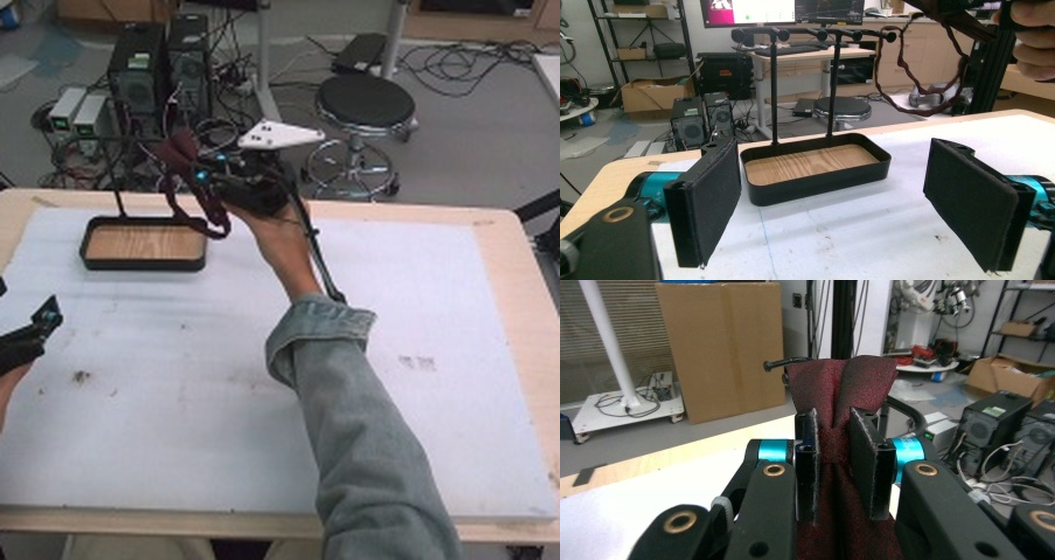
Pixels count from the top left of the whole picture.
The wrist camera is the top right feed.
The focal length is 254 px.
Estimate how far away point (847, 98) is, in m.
1.517
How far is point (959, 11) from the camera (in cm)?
24.5
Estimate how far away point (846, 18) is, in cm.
188.8
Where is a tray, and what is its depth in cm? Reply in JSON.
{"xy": [817, 180], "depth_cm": 32.3}
